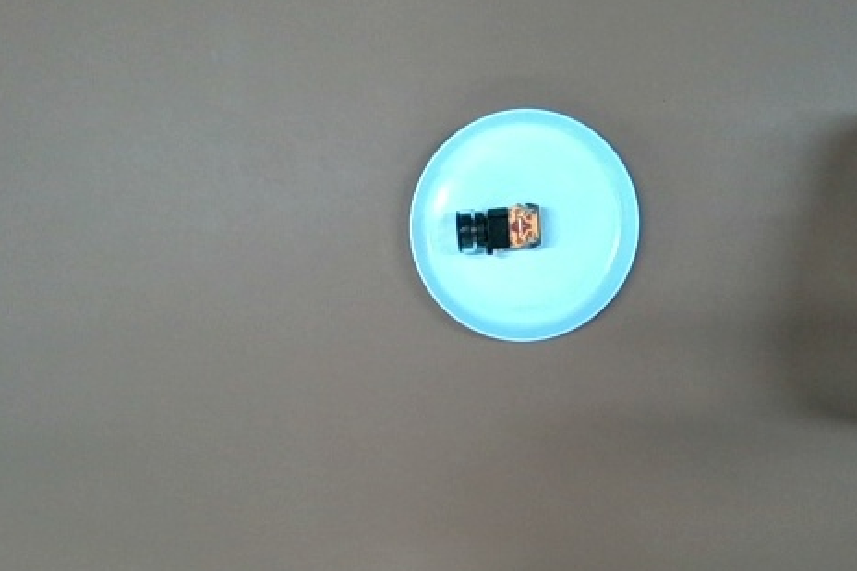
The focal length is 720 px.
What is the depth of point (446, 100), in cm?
58.3
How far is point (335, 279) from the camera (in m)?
0.613
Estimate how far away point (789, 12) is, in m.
0.561
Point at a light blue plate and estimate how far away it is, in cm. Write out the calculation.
Pixel: (536, 156)
Opposite edges: (524, 109), (524, 340)
Size in pixels = 340 - 109 = 231 px
Physical size ≈ 18.6 cm
Distance = focal length × physical size / size in pixels = 720 × 18.6 / 231 = 58.0 cm
